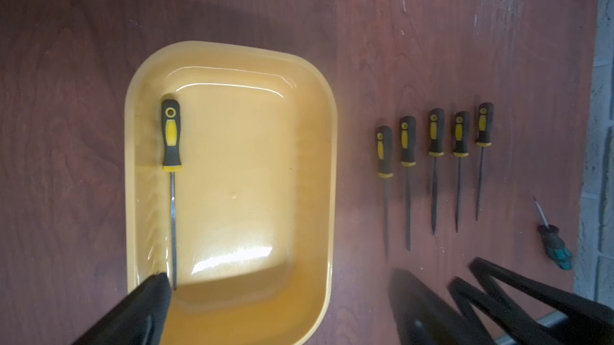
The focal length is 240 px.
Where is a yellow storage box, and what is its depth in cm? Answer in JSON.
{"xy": [333, 147], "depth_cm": 21.4}
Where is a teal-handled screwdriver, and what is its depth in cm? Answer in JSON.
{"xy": [555, 247], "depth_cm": 43.9}
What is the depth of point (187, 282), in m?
0.242
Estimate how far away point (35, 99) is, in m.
0.197
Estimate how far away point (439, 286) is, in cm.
36.8
